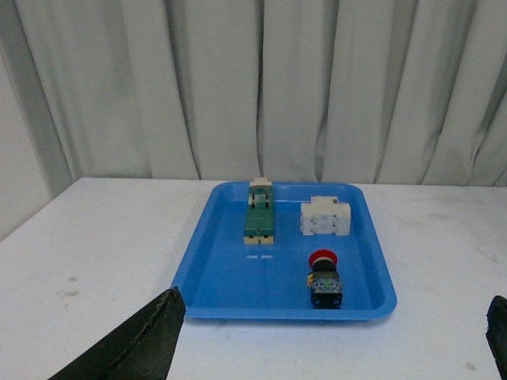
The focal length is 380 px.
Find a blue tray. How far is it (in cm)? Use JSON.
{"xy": [227, 278], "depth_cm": 49.6}
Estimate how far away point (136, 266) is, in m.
0.517
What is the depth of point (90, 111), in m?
0.662
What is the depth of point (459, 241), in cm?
58.3
